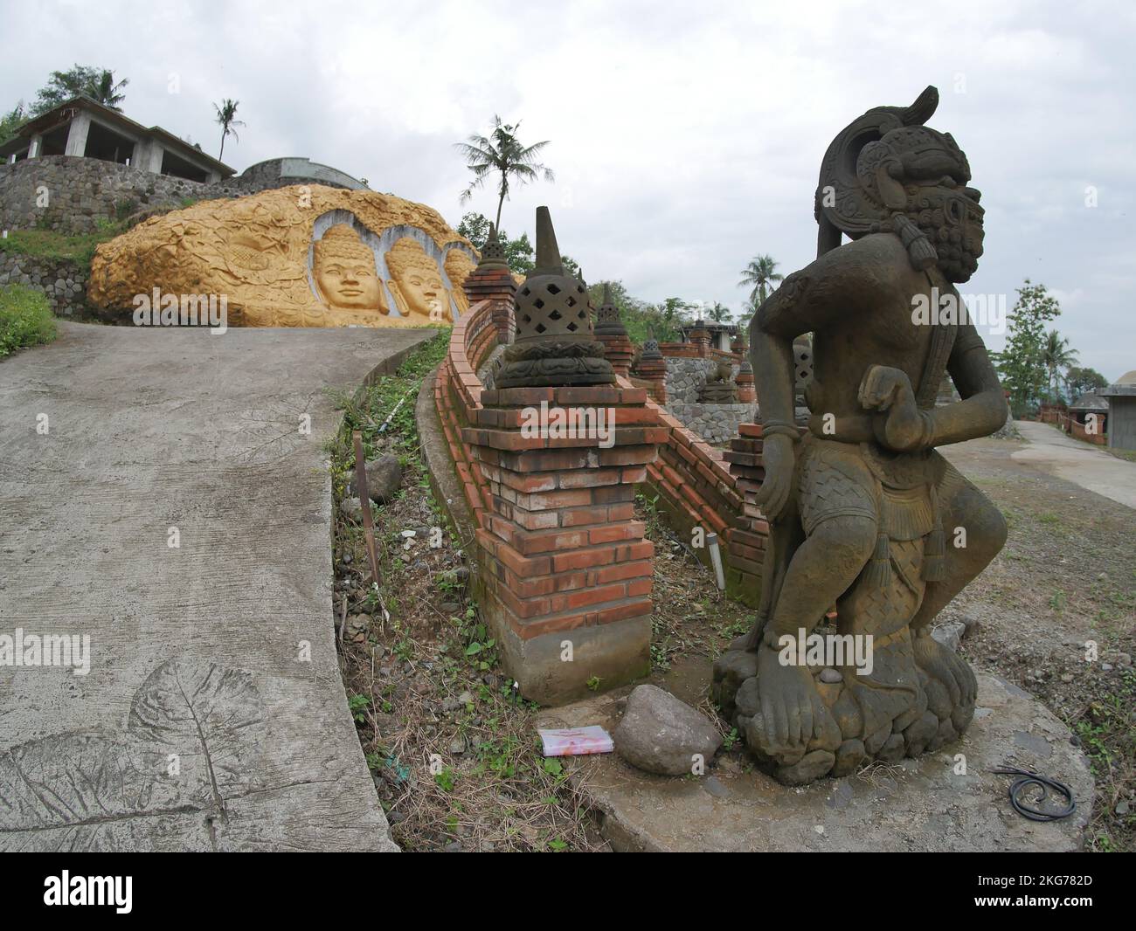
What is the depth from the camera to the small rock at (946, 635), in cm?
366.4
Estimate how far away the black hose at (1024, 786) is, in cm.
206.6
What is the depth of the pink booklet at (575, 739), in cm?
227.0
